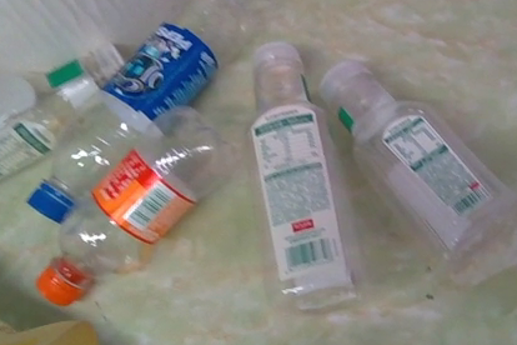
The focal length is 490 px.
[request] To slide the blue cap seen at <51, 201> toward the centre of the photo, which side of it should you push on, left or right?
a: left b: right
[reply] a
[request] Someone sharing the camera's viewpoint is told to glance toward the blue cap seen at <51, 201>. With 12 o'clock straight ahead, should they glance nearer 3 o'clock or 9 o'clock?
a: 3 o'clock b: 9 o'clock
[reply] b
